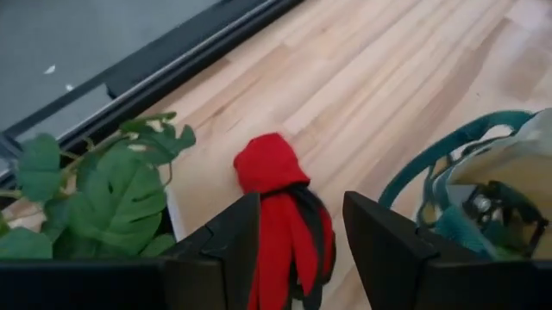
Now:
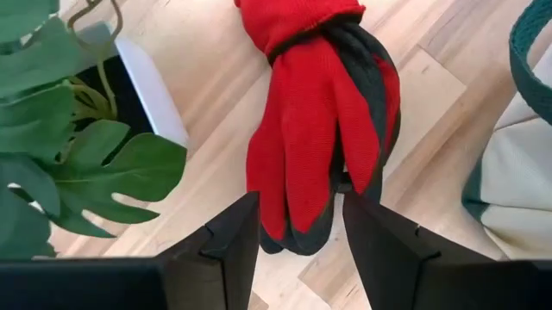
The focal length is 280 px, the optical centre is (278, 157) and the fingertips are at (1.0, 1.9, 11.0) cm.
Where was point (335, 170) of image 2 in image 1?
[292, 282]
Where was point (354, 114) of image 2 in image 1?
[301, 242]
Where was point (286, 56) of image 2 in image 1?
[264, 202]
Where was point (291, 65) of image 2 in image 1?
[265, 208]
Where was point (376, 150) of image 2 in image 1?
[317, 268]
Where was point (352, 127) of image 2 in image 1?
[299, 251]
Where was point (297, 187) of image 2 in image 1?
[264, 289]
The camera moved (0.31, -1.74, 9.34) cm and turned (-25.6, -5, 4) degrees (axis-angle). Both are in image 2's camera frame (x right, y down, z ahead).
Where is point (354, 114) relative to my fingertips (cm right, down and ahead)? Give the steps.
Match in image 1: (301, 242)
Lens distortion: small
With the camera's turn undone = (301, 242) rotated by (25.6, 5, -4) degrees = (327, 112)
Disparity in x = 327 - 354 = -27 px
Pixels from centre = 327 - 278 = 49 px
Depth = (focal length * move right - pixels from centre * move ahead) / disparity = (280 * 0.31 - 49 * 9.34) / (-27) = (86.8 - 457.66) / (-27) = -370.86 / (-27) = 13.7 cm
Right of the camera = (x - centre x) * depth / focal length = (354 - 278) * 13.7 / 280 = 3.7 cm
Down from the camera = (y - centre y) * depth / focal length = (114 - 157) * 13.7 / 280 = -2.1 cm
From the fingertips = (right, down, depth) - fingertips = (3.7, -2.1, 13.7) - (1.0, 1.9, 11.0) = (2.7, -4.0, 2.7) cm
Between the fingers? no
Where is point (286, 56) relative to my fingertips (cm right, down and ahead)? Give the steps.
Match in image 1: (264, 202)
Lens distortion: small
With the camera's turn undone = (264, 202) rotated by (25.6, 5, -4) degrees = (288, 74)
Disparity in y = 74 - 56 = 18 px
Pixels from centre = 74 - 157 = -83 px
Depth = (focal length * move down - pixels from centre * move ahead) / disparity = (280 * (-1.74) - (-83) * 9.34) / 18 = (-487.2 - (-775.22)) / 18 = 288.02 / 18 = 16.0 cm
Right of the camera = (x - centre x) * depth / focal length = (286 - 278) * 16.0 / 280 = 0.5 cm
Down from the camera = (y - centre y) * depth / focal length = (56 - 157) * 16.0 / 280 = -5.8 cm
From the fingertips = (right, down, depth) - fingertips = (0.5, -5.8, 16.0) - (1.0, 1.9, 11.0) = (-0.5, -7.7, 5.0) cm
Between the fingers? no
